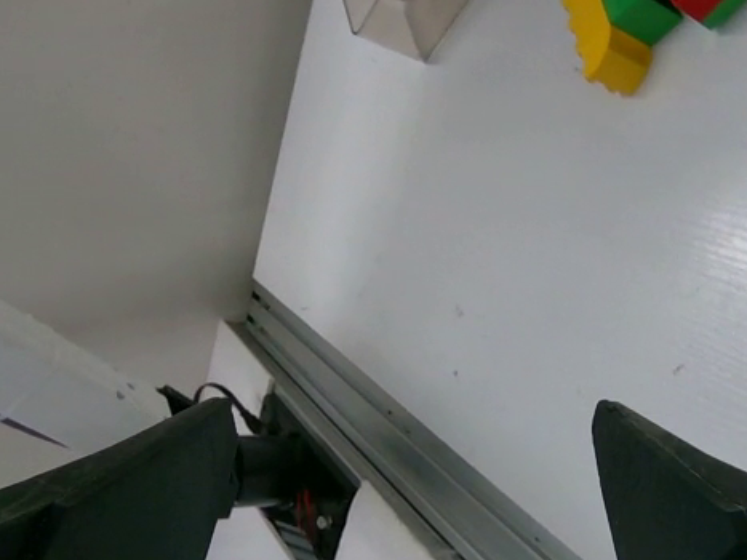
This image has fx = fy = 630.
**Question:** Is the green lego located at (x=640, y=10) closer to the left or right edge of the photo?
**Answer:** right

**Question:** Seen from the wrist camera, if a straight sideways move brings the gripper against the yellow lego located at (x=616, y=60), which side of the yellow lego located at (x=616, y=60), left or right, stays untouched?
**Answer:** right

